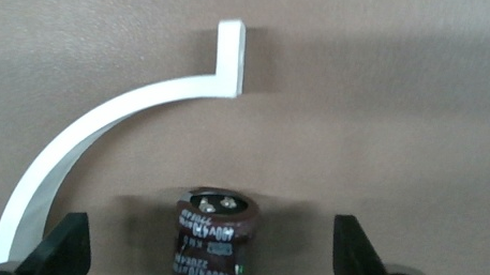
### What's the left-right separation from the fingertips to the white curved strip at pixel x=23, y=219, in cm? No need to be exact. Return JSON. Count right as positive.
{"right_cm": -7}

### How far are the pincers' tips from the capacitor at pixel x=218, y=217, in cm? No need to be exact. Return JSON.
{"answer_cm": 3}

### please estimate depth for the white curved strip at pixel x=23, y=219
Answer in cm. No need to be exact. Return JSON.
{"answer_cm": 15}

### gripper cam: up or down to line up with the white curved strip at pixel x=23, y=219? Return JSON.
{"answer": "up"}

